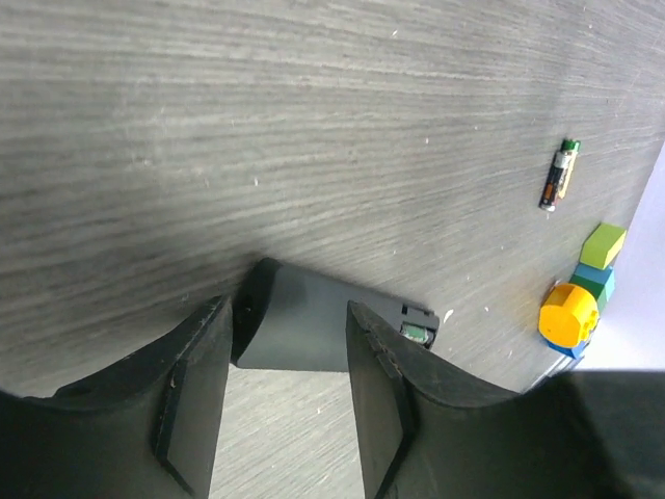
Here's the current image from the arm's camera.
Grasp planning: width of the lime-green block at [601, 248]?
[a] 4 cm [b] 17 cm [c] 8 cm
[a] 4 cm
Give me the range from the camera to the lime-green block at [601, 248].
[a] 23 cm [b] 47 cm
[b] 47 cm
